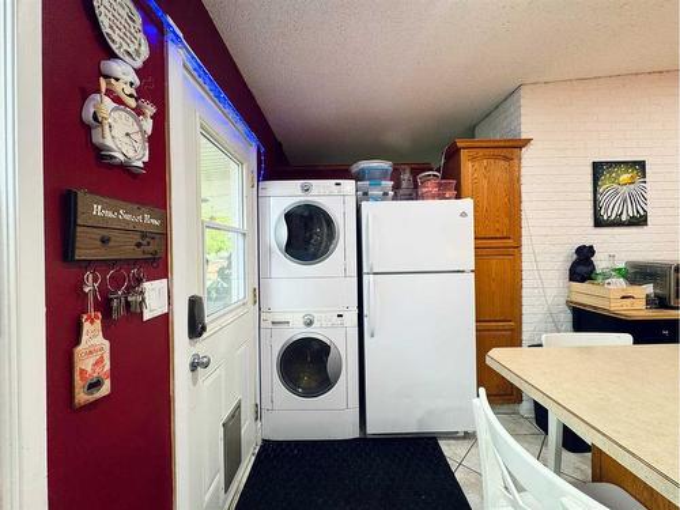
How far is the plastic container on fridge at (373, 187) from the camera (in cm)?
269.9
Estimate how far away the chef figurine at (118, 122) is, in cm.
87.2
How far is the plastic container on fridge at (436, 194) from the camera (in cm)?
261.5
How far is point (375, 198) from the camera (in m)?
2.688
